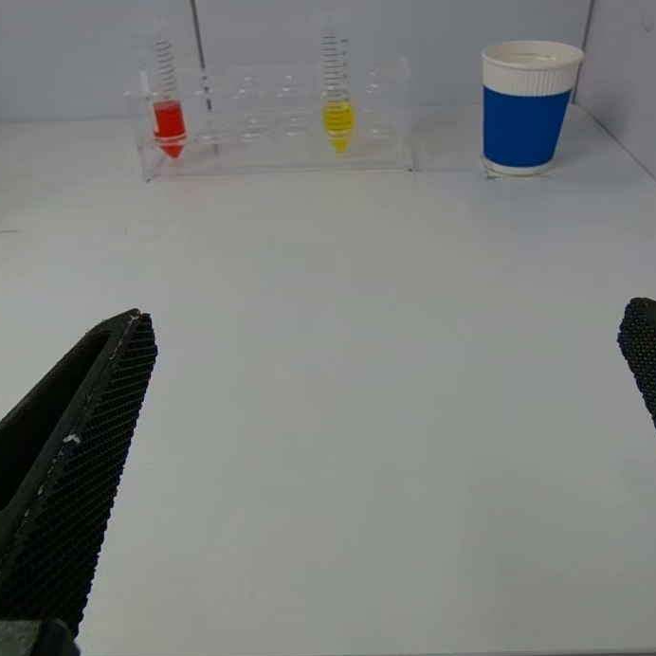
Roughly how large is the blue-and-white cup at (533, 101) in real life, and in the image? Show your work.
Real span ≈ 11.1 cm
Edges: (533, 41), (533, 173)
Span in pixels = 173 - 41 = 132 px
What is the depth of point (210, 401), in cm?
31.6
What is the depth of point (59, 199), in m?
0.517
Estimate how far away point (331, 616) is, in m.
0.223
